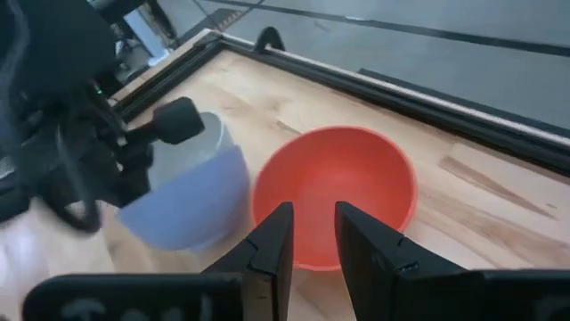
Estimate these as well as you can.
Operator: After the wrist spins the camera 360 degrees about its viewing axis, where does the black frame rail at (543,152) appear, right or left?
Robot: Right
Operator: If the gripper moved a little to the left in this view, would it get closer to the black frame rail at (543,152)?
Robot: No
